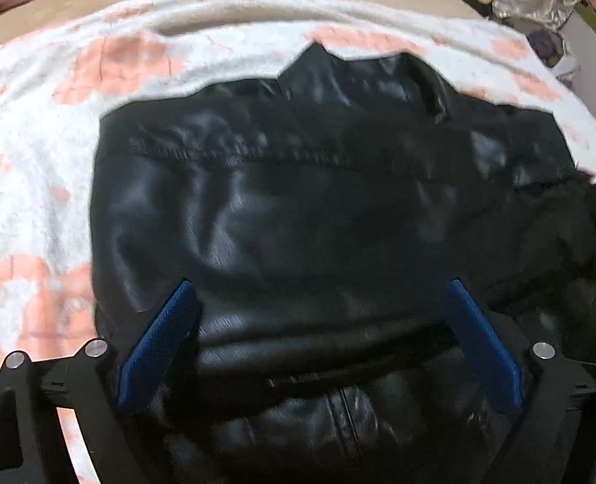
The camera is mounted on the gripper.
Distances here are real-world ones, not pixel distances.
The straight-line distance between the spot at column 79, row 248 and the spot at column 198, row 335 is 0.107 m.
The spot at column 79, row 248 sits 0.166 m from the camera.
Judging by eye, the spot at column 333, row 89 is 0.239 m from the camera.
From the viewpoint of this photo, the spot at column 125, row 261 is 0.134 m away.
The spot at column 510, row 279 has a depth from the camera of 0.164 m.
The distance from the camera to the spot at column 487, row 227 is 0.186 m.
